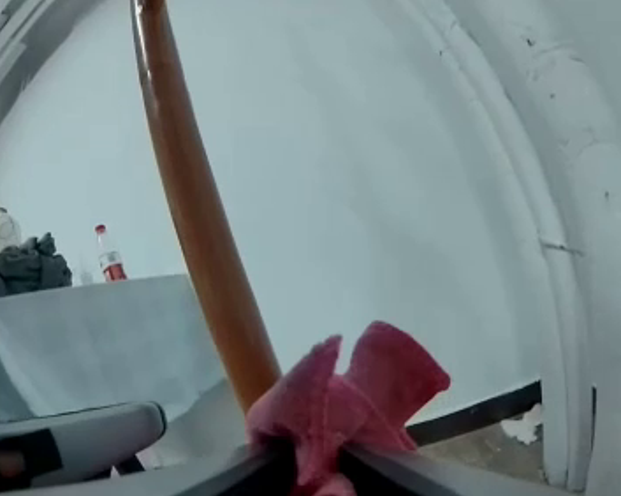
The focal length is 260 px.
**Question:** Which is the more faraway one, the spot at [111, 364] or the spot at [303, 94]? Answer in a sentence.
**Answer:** Depth comparison of the spot at [111, 364] and the spot at [303, 94]: the farther is the spot at [303, 94].

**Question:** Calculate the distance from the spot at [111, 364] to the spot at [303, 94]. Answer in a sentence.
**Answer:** Measured in 3D, the distance from the spot at [111, 364] to the spot at [303, 94] is 72.5 centimeters.

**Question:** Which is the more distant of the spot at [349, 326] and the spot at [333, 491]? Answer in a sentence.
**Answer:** Of the spot at [349, 326] and the spot at [333, 491], the camera is farther from the spot at [349, 326].

